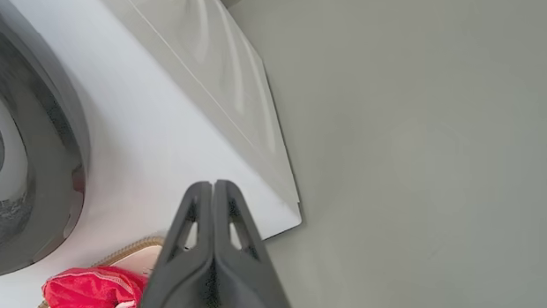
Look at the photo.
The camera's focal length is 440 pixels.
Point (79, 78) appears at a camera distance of 376 mm.
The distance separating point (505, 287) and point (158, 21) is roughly 419 mm.
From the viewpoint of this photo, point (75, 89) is 382 mm away.
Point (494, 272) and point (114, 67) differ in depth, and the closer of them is point (114, 67).
